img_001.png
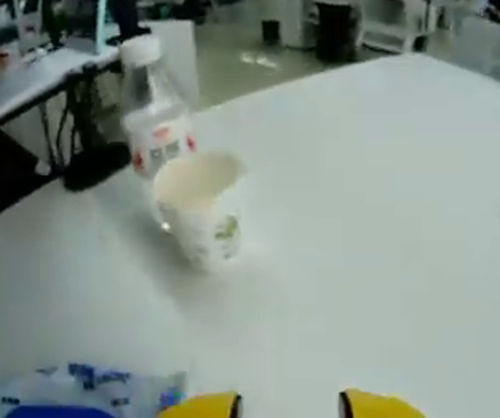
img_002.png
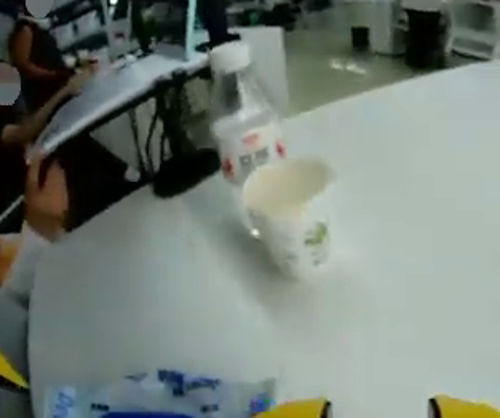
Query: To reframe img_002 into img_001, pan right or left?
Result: right
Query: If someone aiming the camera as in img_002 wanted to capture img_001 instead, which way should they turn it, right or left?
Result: right
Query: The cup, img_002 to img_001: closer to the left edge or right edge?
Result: left edge
